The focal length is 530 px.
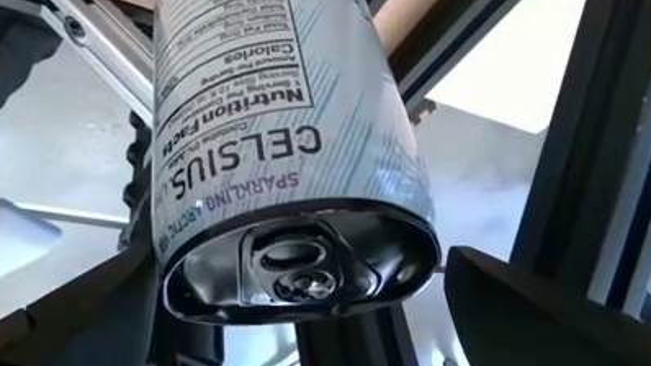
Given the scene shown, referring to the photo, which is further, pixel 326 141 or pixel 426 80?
pixel 426 80

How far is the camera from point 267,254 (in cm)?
9.9

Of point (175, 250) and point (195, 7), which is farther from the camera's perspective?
point (195, 7)

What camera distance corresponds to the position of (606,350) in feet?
0.233

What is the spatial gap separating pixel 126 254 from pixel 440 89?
22.1 cm

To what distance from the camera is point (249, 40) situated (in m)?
0.109

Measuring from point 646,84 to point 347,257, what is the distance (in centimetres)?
6.7

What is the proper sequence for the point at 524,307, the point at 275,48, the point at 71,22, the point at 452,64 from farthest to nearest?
1. the point at 452,64
2. the point at 71,22
3. the point at 275,48
4. the point at 524,307

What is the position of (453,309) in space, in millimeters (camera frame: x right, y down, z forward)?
(25, 25, 108)

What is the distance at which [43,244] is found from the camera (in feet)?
1.714

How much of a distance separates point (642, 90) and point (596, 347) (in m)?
0.061

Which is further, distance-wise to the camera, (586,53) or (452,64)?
(452,64)

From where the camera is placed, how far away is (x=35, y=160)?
123.8 cm

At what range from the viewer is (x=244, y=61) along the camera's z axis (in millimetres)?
106

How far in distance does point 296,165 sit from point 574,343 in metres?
0.049

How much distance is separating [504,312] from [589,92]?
0.054 m

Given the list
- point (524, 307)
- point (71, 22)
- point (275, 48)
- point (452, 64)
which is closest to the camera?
point (524, 307)

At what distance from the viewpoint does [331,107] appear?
0.335 feet

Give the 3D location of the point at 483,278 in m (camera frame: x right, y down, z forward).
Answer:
(0.027, 0.017, 0.098)

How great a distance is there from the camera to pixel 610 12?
0.117 m

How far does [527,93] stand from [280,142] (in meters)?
0.252

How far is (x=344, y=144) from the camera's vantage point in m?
0.098

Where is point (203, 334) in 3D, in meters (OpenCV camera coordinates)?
(-0.082, 0.101, 0.346)
